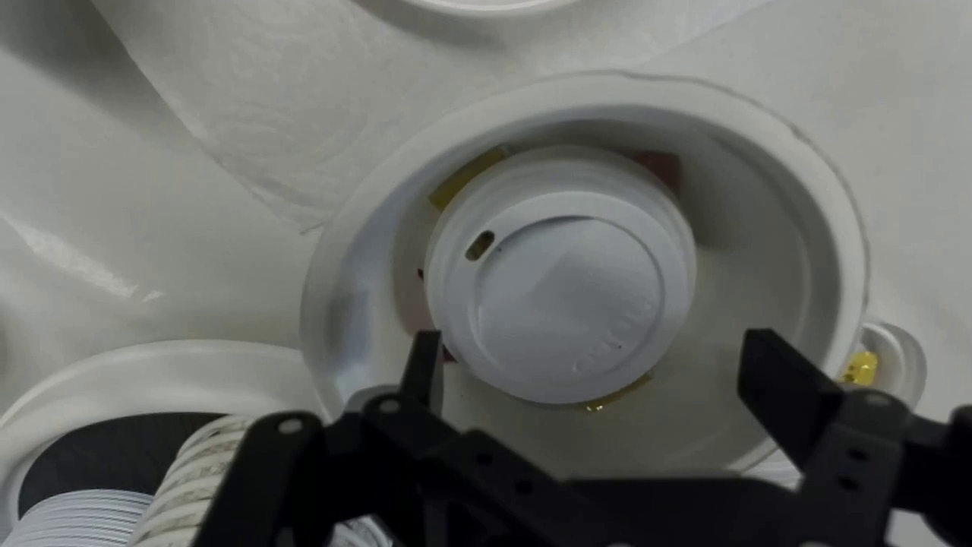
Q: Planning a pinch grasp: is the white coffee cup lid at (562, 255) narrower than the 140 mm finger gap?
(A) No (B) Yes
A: (B) Yes
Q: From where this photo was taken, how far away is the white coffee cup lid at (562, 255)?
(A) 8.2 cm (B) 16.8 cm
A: (B) 16.8 cm
